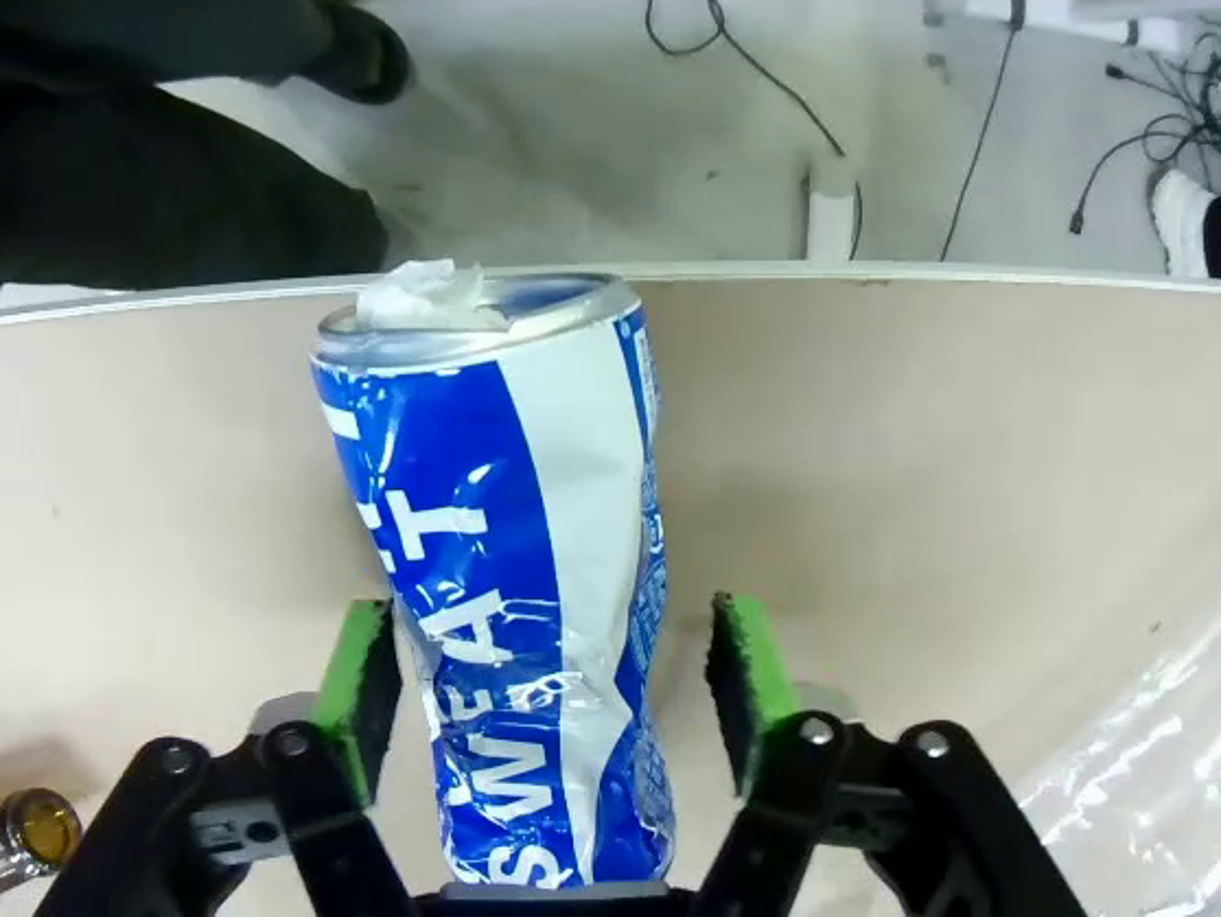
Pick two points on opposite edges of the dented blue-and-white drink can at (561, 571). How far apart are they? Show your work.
Physical span ≈ 4.4 cm
Opposite edges: (387, 580), (667, 567)
Apparent span = √((667 − 387)² + (580 − 567)²) = 280 px
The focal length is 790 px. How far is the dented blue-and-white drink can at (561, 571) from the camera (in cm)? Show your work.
Depth = focal length × physical span / apparent span = 790 × 4.4 / 280 = 12.4 cm
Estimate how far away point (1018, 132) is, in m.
0.875
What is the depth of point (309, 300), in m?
0.152
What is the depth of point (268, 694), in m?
0.181
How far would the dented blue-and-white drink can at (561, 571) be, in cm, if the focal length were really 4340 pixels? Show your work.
Depth = focal length × physical span / apparent span = 4340 × 4.4 / 280 = 68.2 cm
